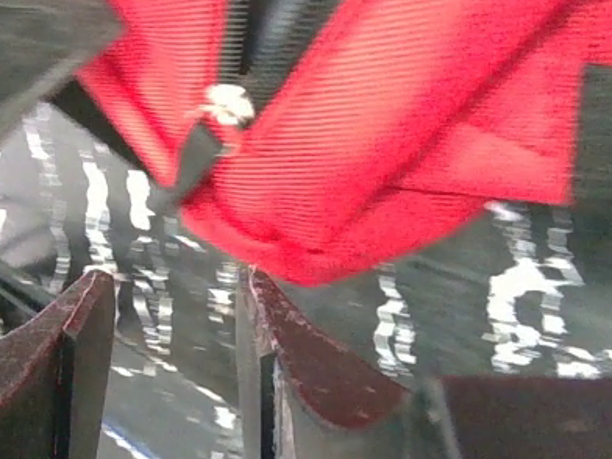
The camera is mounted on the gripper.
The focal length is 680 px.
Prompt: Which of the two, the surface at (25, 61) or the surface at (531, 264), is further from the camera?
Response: surface at (531, 264)

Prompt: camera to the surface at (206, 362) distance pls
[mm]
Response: 308

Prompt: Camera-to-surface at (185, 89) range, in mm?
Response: 171

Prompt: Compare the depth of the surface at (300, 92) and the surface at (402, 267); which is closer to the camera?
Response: surface at (300, 92)

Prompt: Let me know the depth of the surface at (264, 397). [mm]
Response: 99

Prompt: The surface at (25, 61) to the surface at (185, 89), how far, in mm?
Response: 40

